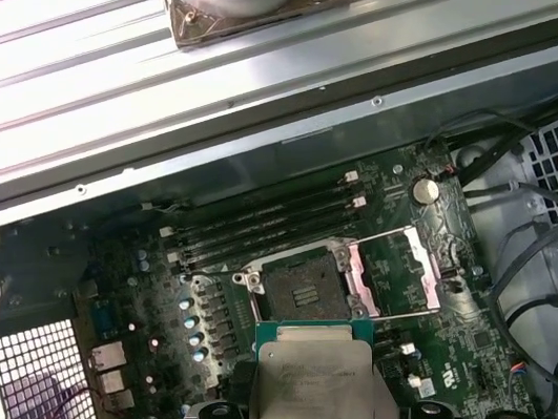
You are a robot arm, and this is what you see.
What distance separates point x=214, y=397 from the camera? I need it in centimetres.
30.9

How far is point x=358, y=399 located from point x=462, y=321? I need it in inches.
7.9

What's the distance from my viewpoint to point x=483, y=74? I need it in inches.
7.3

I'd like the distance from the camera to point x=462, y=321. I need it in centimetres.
31.6

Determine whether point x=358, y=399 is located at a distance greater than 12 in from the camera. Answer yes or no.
No.

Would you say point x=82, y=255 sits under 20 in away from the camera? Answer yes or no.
Yes.

